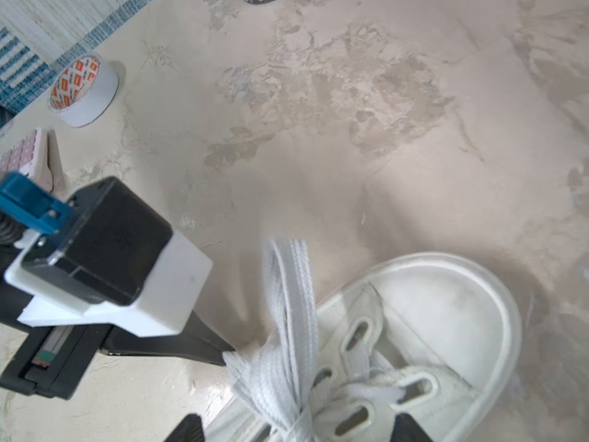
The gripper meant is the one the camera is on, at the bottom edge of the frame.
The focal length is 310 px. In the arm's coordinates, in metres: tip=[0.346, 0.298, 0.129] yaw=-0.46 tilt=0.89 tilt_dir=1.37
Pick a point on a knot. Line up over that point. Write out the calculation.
Knot: pixel (297, 438)
Going straight down, the gripper lands at: (328, 422)
Error right in the picture ≈ -0.008 m
Error up in the picture ≈ -0.004 m
Picture right, in the arm's axes = (cos(yaw), sin(yaw)) = (cos(-0.46), sin(-0.46)) = (0.896, -0.444)
Picture up, in the arm's axes = (-sin(yaw), cos(yaw)) = (0.444, 0.896)
Move = error right × picture right + error up × picture up = -0.008 × (0.896, -0.444) + (-0.004) × (0.444, 0.896) = (-0.009, 0.000) m
New position = tip + move = (0.346, 0.298) + (-0.009, 0.000) = (0.337, 0.298) m
Distance to move = √((-0.009)² + 0.000²) = 0.009 m
Lined up already (within 0.02 m)? 0.009 < 0.02, so yes
